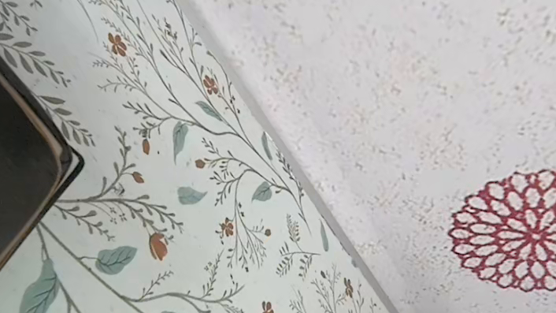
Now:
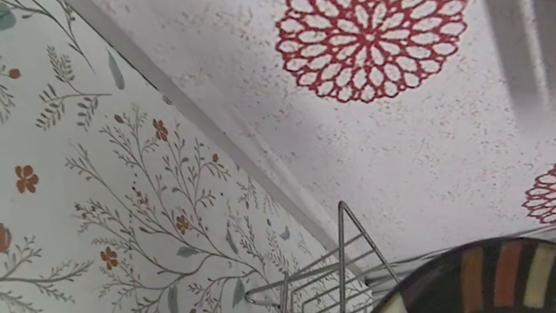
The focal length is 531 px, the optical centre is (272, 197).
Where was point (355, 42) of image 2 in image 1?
[521, 239]
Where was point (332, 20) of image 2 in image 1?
[503, 218]
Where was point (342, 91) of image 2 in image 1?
[502, 277]
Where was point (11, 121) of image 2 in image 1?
[263, 267]
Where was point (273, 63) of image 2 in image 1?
[443, 245]
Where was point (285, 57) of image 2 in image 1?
[455, 242]
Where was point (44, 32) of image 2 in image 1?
[286, 204]
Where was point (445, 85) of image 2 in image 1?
out of view
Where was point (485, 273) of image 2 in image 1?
moved
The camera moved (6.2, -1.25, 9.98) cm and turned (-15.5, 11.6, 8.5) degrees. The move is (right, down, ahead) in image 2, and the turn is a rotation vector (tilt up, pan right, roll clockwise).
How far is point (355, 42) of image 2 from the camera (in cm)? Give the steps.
In image 1: (521, 239)
Lens distortion: small, but non-square pixels can throw off triangulation
Estimated depth ≈ 49.3 cm
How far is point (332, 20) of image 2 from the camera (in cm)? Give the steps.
In image 1: (503, 218)
Lens distortion: small, but non-square pixels can throw off triangulation
Estimated depth ≈ 47.2 cm
